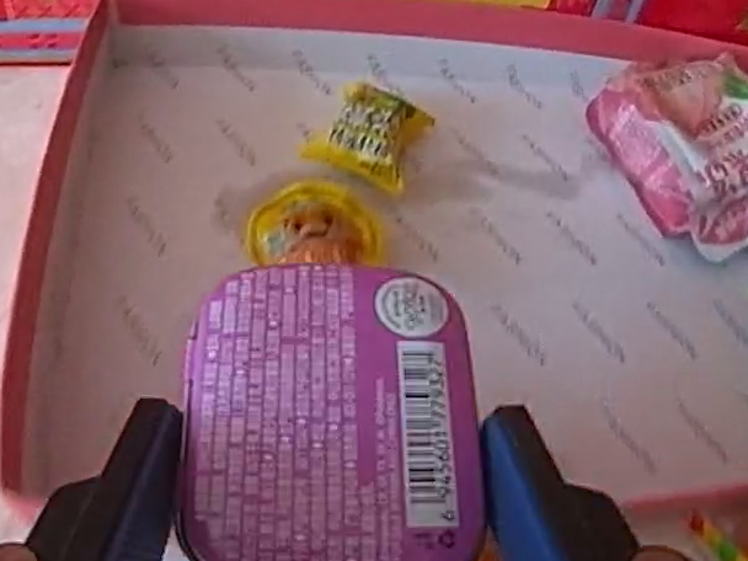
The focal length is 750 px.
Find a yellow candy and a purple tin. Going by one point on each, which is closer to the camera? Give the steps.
Yellow candy: pixel (366, 132), depth ≈ 22.6 cm
Purple tin: pixel (329, 431), depth ≈ 10.9 cm
Compare the depths: 10.9 < 22.6
Closer: purple tin
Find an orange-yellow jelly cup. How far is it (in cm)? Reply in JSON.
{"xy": [314, 225], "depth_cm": 20.0}
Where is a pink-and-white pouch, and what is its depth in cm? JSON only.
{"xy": [711, 151], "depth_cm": 22.7}
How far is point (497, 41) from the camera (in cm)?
26.5
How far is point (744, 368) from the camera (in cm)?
21.0
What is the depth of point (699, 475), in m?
0.19
